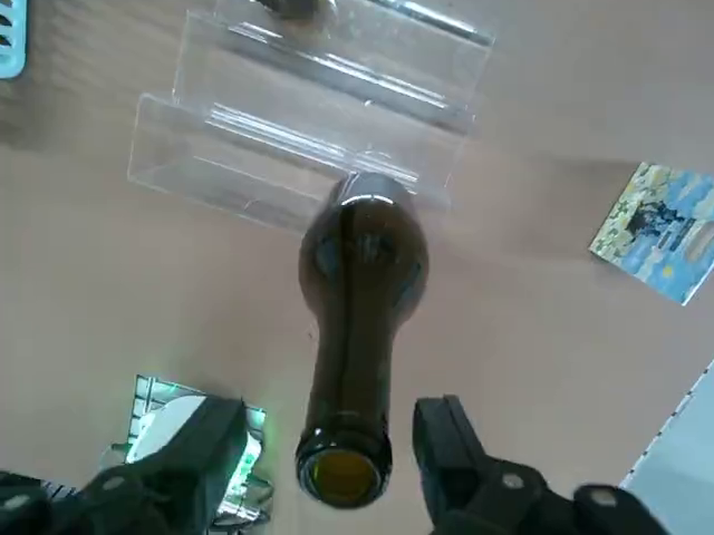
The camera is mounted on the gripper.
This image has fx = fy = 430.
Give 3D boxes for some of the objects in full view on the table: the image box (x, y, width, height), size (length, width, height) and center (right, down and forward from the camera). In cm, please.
brown glass bottle: [296, 173, 132, 335]; [6.8, 6.1, 43.8]; [0.9, -3.5, 32.2] cm

